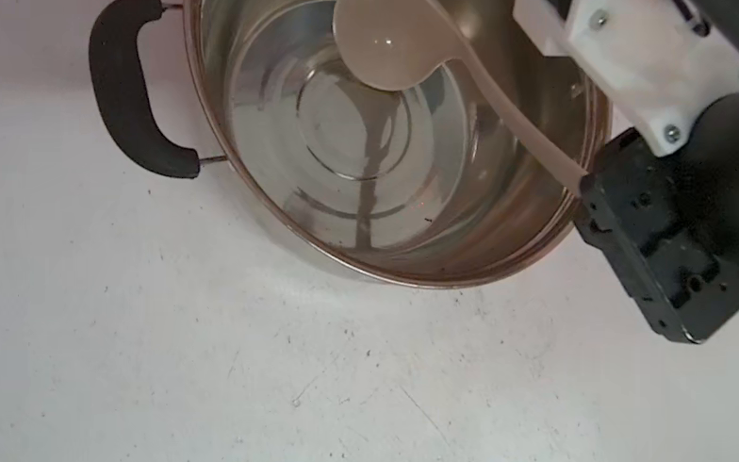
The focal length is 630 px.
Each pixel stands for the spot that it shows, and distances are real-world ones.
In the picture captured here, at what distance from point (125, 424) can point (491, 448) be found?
23.6cm

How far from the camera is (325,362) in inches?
16.33

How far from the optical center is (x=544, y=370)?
1.545 feet

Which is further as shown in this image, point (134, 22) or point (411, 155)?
point (411, 155)

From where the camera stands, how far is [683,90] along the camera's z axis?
8.57 inches

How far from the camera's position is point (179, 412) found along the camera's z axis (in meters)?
0.379

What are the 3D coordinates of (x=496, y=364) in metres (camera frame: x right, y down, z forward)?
(0.092, 0.088, 0.458)

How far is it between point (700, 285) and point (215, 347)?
27.6 centimetres

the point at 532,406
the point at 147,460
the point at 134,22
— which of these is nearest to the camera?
the point at 134,22

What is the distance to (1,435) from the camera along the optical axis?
1.141 feet

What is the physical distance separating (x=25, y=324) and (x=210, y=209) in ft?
0.380

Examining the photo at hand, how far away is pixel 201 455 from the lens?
0.380 m

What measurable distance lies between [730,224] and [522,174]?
23.5cm

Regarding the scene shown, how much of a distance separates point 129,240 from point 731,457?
48.7cm

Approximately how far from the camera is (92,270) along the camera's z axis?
0.376 meters

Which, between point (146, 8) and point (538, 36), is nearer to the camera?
point (538, 36)

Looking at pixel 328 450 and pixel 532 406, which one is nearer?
pixel 328 450

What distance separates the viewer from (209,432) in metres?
0.383

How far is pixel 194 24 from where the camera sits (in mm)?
306

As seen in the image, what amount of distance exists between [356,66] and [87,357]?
0.785 feet

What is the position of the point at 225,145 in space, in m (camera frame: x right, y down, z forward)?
(-0.066, -0.038, 0.297)

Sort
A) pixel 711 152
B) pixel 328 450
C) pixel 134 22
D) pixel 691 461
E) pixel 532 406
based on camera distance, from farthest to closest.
pixel 691 461 > pixel 532 406 > pixel 328 450 > pixel 134 22 > pixel 711 152

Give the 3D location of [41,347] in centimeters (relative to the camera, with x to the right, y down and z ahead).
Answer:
(-17.9, 5.8, 36.1)
